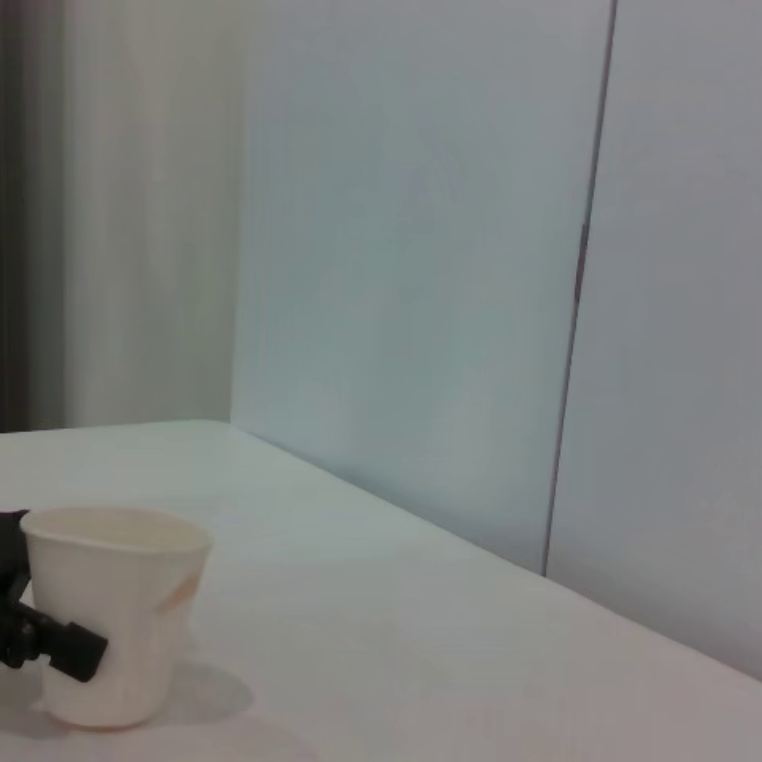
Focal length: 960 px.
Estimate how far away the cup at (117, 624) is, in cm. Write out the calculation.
Physical size ≈ 9.6 cm
Endpoints: (117, 507), (117, 727)
Apparent size = 727 - 507 = 220 px
Distance = focal length · physical size / apparent size = 960 · 9.6 / 220 = 41.9 cm
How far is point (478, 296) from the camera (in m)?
0.621
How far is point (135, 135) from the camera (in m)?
1.220
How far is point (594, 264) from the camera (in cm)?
54.5
